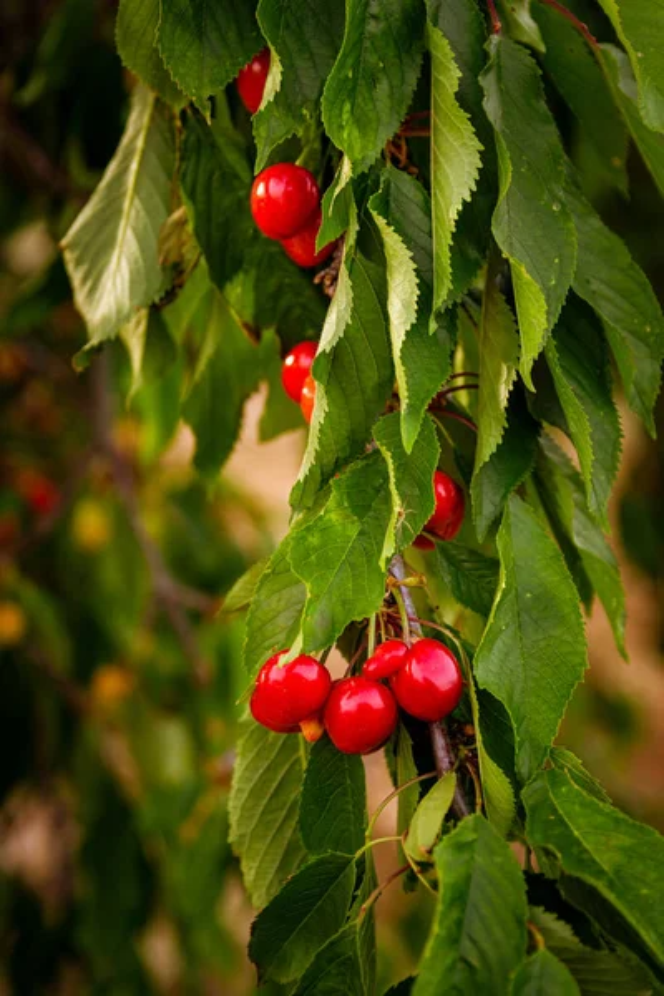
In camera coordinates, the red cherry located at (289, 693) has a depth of 45.9 centimetres.
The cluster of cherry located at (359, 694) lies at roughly 45.4 centimetres from the camera.
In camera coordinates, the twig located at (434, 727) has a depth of 47.0 centimetres.
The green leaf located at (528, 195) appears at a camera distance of 46.1 centimetres.
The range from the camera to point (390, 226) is 44.6 centimetres.
